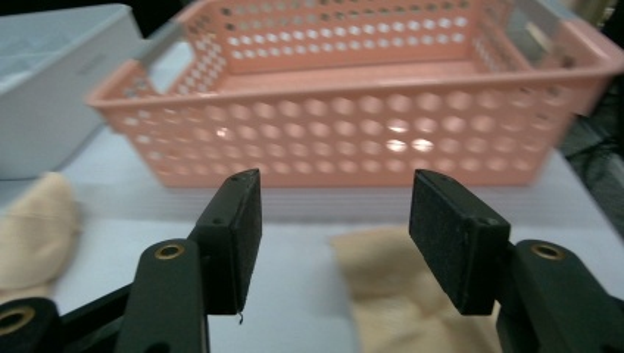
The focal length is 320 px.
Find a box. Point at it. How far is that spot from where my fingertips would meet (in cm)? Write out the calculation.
Where the fingertips would meet: pixel (336, 195), depth ≈ 11.2 cm
Box: pixel (381, 133), depth ≈ 18.6 cm
Ahead = object depth - fingertip depth = 18.6 - 11.2 = 7.4 cm
Right of the fingertips ≈ 3.2 cm
Down from the fingertips ≈ -3.2 cm
Distance = sqrt(ahead^2 + right^2 + down^2) = sqrt(7.4^2 + 3.2^2 + (-3.2)^2) = 8.7 cm
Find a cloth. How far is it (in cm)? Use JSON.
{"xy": [381, 293], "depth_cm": 16.7}
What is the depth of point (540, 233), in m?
0.182
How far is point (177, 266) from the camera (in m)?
0.062
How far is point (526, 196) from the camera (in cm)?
20.1
